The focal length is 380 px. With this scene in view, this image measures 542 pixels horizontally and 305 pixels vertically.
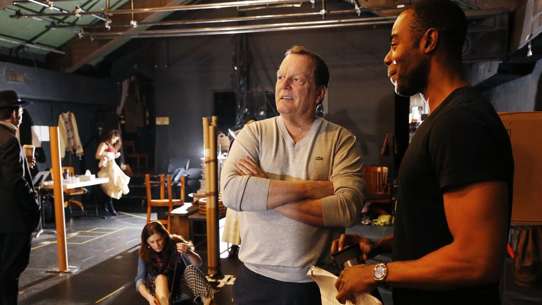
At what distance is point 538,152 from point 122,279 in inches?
154

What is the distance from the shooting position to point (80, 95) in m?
8.55

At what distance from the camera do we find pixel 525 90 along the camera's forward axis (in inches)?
188

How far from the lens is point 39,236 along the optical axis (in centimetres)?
584

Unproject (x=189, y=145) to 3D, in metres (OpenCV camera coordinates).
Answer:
(-2.09, -0.17, 9.93)

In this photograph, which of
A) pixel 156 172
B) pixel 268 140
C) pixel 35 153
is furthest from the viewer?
pixel 156 172

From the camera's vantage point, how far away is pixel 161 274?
3031 mm

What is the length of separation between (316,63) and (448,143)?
0.71 m

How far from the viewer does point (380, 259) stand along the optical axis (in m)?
4.49

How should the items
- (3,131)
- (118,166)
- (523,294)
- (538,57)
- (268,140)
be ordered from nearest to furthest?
1. (268,140)
2. (3,131)
3. (523,294)
4. (538,57)
5. (118,166)

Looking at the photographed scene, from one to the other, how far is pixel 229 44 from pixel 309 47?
75.8 inches

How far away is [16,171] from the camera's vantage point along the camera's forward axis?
2.78 metres

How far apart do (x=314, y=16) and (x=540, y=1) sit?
538cm

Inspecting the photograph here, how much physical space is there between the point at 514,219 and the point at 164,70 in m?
8.77

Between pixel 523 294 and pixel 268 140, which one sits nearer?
pixel 268 140

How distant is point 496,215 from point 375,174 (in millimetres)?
6664

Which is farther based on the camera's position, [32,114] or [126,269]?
[32,114]

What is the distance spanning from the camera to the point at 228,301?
3492mm

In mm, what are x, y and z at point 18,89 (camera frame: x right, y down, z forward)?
(-4646, -1154, 7074)

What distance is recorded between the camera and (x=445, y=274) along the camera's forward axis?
0.83 m

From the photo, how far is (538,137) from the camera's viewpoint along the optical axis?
6.61 feet

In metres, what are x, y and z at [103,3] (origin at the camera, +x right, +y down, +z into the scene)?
(-3.18, -2.84, 7.32)

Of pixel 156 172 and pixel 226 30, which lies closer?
pixel 226 30
